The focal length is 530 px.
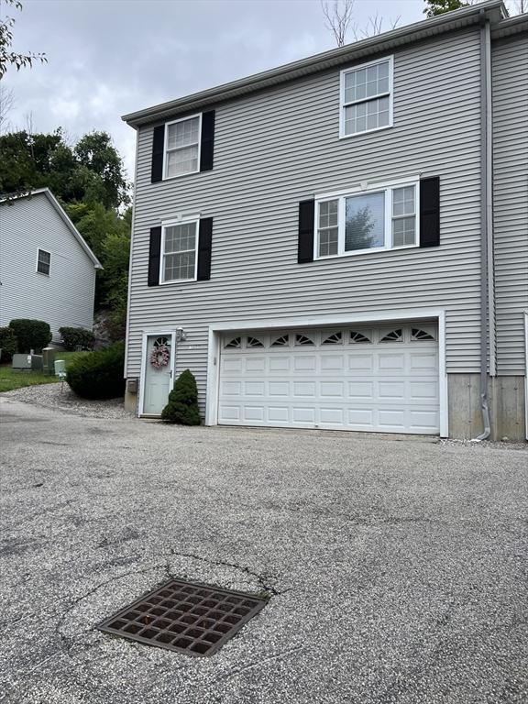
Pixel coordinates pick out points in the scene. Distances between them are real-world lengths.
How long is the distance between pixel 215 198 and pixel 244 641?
35.9 ft

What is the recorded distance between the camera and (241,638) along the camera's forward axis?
2.12 meters

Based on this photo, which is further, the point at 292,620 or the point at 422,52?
the point at 422,52

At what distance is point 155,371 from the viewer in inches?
482

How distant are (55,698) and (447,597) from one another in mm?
1738

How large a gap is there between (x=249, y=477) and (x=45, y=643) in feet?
10.2

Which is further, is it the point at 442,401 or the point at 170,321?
the point at 170,321

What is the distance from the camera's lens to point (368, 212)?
10195 mm

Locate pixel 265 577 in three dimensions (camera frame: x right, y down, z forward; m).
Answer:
(0.01, 1.18, 2.74)

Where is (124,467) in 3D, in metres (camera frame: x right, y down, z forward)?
(-1.46, 1.20, 5.49)

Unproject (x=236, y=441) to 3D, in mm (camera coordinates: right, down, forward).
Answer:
(-418, 1336, 7852)

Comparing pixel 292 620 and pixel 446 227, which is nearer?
pixel 292 620

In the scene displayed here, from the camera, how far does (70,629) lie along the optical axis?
2186 mm

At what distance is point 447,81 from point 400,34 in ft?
4.30

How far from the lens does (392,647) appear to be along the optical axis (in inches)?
80.5

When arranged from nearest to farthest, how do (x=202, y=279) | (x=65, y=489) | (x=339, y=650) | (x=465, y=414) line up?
1. (x=339, y=650)
2. (x=65, y=489)
3. (x=465, y=414)
4. (x=202, y=279)

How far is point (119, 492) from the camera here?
174 inches

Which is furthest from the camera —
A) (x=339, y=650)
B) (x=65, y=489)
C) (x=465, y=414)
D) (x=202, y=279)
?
(x=202, y=279)

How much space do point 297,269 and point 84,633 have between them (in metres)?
9.16

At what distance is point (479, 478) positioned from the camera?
17.1ft

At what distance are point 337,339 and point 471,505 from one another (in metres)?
6.41

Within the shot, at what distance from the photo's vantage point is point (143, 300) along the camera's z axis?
12617mm

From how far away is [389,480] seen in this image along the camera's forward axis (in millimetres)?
5035
